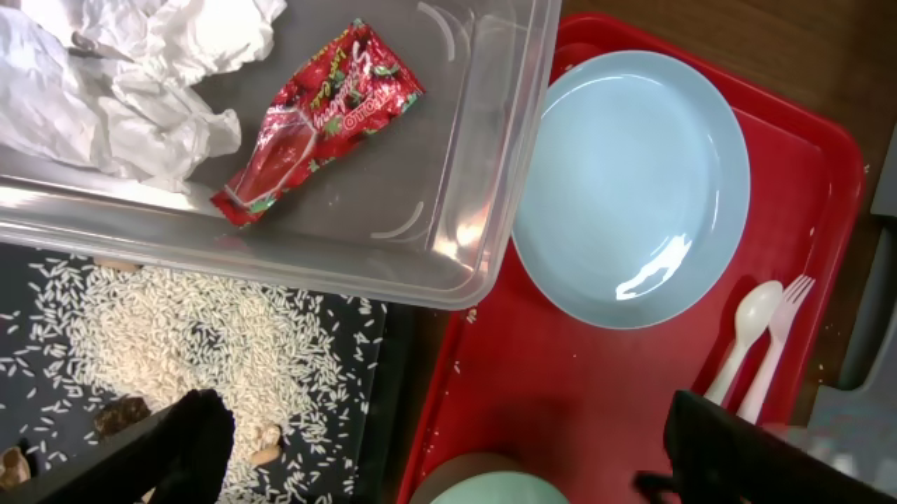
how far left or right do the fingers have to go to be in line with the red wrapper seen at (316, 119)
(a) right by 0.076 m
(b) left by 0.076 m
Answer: (b) left by 0.076 m
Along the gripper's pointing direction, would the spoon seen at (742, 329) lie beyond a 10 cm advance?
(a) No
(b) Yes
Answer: (b) Yes
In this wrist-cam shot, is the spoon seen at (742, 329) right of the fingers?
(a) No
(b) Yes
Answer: (b) Yes
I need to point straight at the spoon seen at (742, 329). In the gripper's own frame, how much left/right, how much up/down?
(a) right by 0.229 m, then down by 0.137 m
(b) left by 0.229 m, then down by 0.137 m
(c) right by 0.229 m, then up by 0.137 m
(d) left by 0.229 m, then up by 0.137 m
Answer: (a) right by 0.229 m, then down by 0.137 m
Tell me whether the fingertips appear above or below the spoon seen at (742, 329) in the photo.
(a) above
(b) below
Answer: (b) below
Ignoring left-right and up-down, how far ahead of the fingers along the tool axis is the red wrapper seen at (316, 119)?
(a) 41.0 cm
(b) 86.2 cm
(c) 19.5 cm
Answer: (c) 19.5 cm
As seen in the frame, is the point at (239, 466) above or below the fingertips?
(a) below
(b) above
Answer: (a) below
